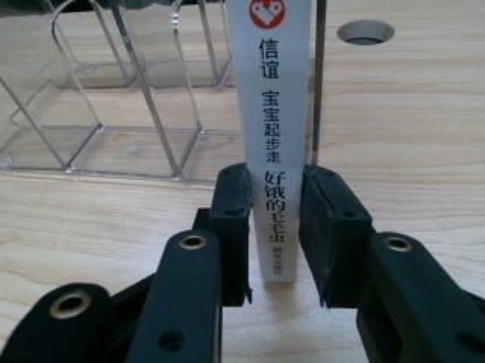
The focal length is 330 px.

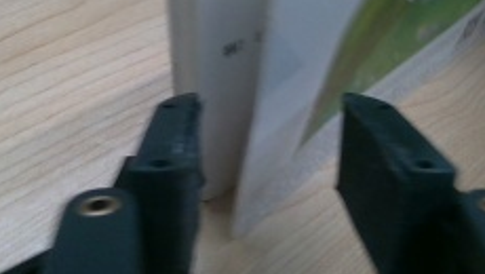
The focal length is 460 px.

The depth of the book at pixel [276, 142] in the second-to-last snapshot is 0.088 m.
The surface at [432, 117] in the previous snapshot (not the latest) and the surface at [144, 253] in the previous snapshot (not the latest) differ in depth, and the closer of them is the surface at [144, 253] in the previous snapshot (not the latest).
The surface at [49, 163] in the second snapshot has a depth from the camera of 0.151 m.
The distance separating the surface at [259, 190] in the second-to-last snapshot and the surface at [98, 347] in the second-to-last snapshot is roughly 0.058 m.
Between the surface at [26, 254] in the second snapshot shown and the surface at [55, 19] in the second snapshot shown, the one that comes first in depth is the surface at [26, 254] in the second snapshot shown.
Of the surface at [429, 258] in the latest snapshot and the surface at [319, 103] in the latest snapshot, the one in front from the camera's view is the surface at [429, 258] in the latest snapshot.
